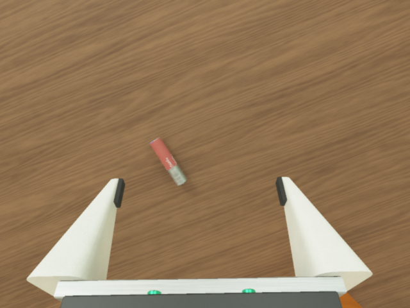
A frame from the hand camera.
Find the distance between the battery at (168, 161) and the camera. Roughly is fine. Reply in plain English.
The depth is 9 inches.

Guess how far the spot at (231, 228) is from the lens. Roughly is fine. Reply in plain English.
About 10 inches.

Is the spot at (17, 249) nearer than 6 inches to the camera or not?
No.

